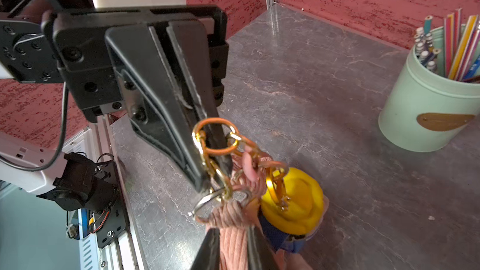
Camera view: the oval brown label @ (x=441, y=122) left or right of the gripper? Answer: Right.
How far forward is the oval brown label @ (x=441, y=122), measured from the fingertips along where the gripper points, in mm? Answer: 190 mm.
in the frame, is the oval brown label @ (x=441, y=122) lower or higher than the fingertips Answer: Higher.
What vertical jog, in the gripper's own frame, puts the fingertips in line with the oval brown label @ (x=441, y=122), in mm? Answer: 31 mm down.
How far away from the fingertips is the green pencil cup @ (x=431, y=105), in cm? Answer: 33.3 cm.
